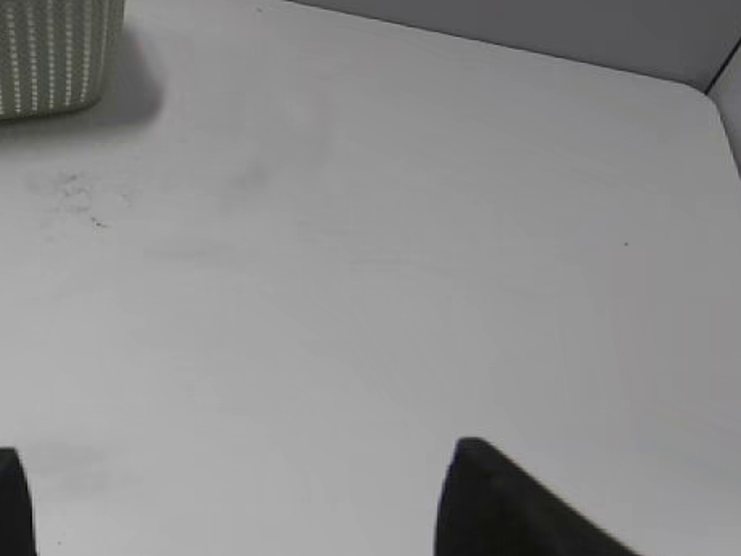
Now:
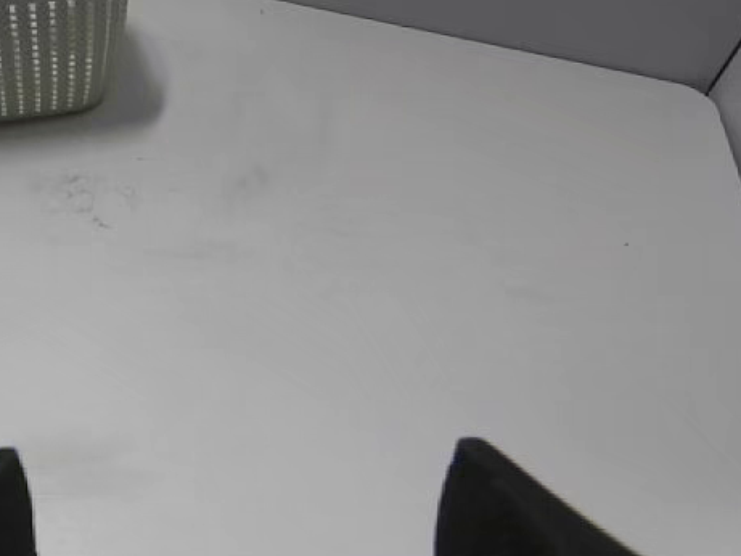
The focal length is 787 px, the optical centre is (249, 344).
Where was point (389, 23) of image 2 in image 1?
[388, 21]
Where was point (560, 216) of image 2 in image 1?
[559, 216]
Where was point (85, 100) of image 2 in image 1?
[83, 99]
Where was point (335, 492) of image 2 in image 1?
[332, 493]
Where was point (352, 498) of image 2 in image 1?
[350, 500]
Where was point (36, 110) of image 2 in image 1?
[33, 108]
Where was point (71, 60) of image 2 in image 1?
[68, 59]
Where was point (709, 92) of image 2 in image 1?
[708, 91]
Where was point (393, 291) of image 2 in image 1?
[391, 291]
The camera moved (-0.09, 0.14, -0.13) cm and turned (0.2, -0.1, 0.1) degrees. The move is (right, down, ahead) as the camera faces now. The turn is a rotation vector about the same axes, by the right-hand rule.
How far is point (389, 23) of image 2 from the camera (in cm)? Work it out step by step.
In image 1: (388, 21)
Lens distortion: small
Corrected for the turn = (388, 21) rotated by (-0.2, 0.1, -0.1) degrees = (389, 24)
Disparity in y = 24 − 23 = 1 px, too small to triangulate
Depth by eye ≈ 62.9 cm
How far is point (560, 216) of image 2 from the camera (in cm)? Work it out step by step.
In image 1: (559, 216)
Lens distortion: small
Corrected for the turn = (559, 216) rotated by (-0.2, 0.1, -0.1) degrees = (560, 218)
Disparity in y = 218 − 216 = 2 px, too small to triangulate
Depth by eye ≈ 50.5 cm
